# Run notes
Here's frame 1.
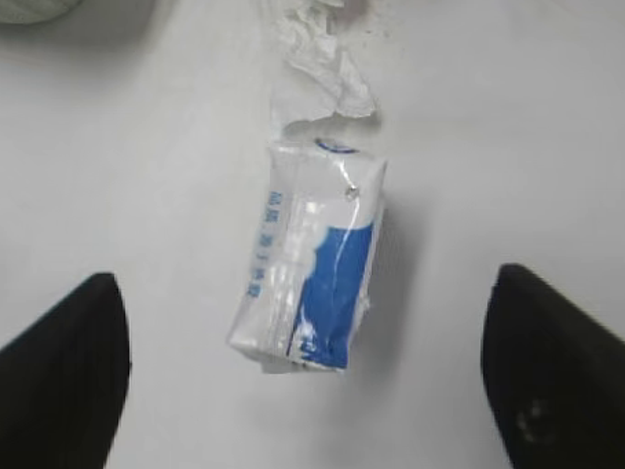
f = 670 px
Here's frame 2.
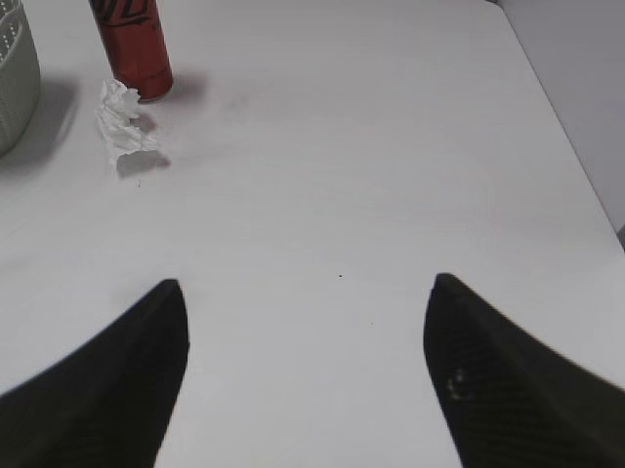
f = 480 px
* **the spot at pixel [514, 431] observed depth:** 7.7 cm
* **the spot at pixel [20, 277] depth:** 35.2 cm
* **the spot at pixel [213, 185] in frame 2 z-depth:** 41.3 cm
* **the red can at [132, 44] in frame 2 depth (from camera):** 42.8 cm
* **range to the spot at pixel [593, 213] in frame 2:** 40.9 cm
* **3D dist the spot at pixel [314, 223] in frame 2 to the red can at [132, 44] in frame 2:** 23.0 cm
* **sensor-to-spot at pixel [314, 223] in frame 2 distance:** 39.1 cm
